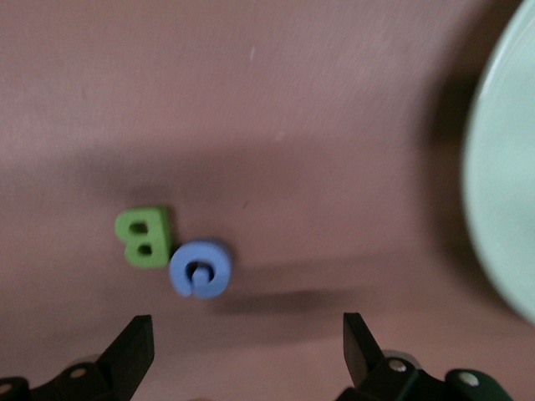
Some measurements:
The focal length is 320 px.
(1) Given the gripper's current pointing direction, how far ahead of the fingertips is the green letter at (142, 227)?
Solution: 9mm
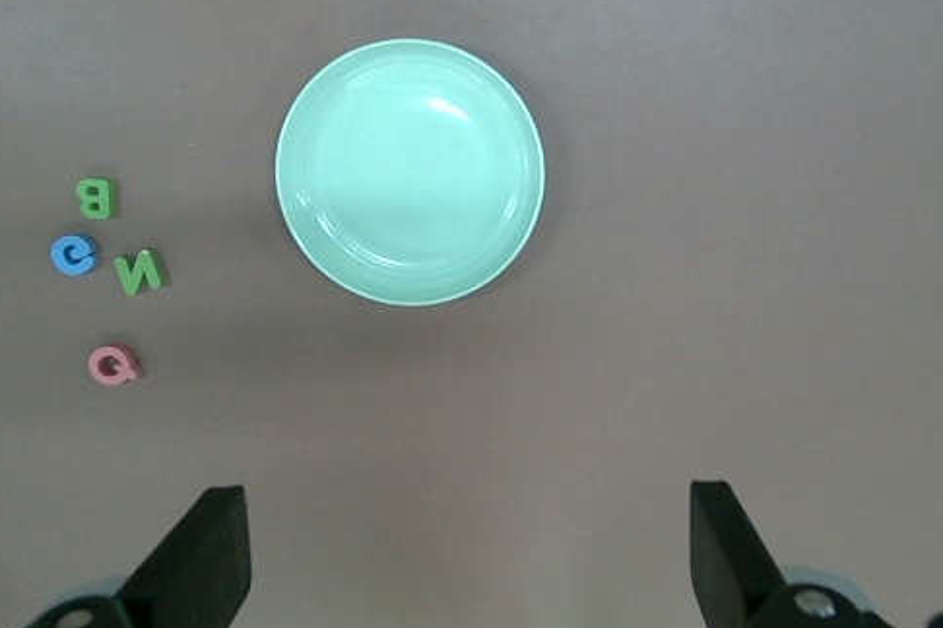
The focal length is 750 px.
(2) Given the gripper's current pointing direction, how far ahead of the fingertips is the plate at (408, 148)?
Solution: 422mm
